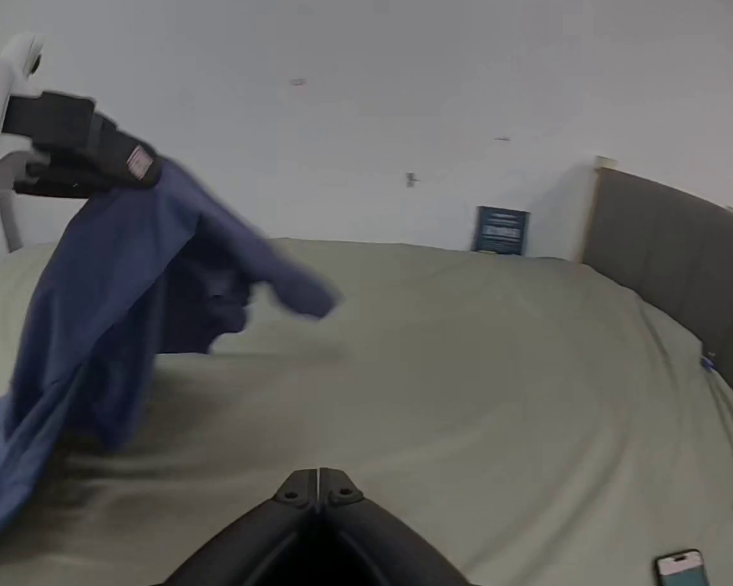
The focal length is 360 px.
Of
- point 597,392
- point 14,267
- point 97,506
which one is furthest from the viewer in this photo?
point 14,267

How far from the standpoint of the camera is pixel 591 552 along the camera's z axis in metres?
0.246

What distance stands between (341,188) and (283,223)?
0.697ft

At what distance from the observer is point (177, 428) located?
35.6 centimetres

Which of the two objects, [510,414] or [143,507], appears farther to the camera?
[510,414]

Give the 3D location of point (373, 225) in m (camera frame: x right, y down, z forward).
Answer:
(0.025, -0.209, 1.115)

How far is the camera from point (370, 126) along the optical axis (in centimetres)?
99.2

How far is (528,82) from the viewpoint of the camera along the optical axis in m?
0.925

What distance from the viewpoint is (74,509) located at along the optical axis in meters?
0.231

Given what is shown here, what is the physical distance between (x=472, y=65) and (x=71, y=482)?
4.122 feet

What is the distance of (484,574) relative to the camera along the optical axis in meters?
0.239

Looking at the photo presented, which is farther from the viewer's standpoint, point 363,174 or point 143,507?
point 363,174

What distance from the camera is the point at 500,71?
91.6 centimetres

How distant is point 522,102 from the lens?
0.952m

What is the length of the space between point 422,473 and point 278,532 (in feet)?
1.015

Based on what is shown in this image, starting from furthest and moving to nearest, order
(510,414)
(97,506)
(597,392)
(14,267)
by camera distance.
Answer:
(14,267) > (597,392) > (510,414) > (97,506)

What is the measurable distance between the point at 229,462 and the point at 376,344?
287 millimetres

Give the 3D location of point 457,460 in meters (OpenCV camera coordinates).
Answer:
(0.102, 0.177, 0.355)

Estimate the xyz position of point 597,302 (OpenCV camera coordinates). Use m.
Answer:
(0.524, 0.011, 0.720)

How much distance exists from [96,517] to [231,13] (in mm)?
1222

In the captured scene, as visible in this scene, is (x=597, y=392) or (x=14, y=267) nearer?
(x=597, y=392)

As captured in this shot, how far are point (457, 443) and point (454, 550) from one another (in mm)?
130

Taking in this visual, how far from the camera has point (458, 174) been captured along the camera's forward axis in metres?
1.052
